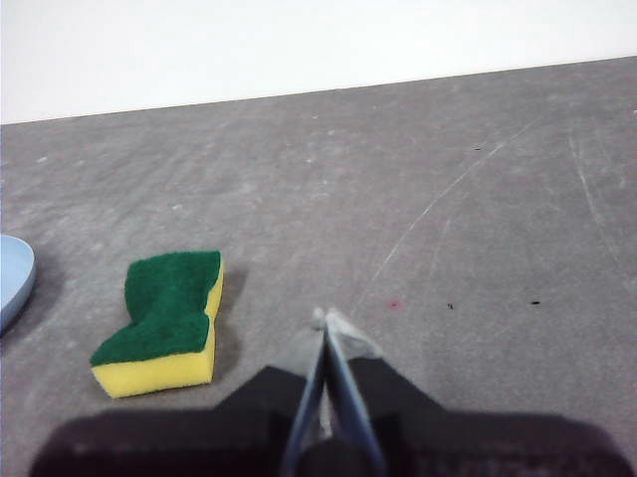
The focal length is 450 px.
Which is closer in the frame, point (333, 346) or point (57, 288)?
point (333, 346)

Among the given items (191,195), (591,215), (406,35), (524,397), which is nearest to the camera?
(524,397)

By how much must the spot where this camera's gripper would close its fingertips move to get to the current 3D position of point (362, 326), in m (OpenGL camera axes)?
(0.024, -0.033, -0.162)

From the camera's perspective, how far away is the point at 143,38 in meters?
0.739

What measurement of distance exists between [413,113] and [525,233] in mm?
306

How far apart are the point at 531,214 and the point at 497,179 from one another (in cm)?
6.7

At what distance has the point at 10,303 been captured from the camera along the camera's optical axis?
32.8 cm

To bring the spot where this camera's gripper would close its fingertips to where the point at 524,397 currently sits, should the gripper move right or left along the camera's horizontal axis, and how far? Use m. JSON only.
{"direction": "right", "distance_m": 0.104}

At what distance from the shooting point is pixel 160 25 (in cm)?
72.4

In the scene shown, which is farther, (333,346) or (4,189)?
(4,189)

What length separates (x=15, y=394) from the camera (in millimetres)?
287

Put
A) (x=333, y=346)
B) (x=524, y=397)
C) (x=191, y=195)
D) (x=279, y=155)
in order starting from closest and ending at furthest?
(x=333, y=346), (x=524, y=397), (x=191, y=195), (x=279, y=155)

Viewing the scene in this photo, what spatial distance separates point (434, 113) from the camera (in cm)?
59.9

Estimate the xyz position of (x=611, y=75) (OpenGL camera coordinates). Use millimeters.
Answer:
(398, 227, -628)

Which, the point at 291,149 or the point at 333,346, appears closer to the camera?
the point at 333,346

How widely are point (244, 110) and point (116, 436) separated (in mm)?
720

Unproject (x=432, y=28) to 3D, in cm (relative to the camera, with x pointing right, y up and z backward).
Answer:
(16.2, 32.1, -69.1)

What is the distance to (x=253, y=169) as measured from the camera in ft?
1.731

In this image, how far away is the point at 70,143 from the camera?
27.57 inches

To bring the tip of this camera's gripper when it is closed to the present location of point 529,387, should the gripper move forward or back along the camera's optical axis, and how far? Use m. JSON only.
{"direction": "forward", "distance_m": 0.109}

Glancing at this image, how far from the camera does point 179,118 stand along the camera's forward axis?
0.737 m

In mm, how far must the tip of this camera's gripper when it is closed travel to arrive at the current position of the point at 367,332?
163

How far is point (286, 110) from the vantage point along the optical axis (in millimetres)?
698

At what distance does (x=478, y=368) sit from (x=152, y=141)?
0.567 m

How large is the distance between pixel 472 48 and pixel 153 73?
526mm

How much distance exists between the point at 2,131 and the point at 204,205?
603 millimetres

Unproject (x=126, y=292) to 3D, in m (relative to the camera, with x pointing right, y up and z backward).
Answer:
(-0.136, -0.038, -0.307)
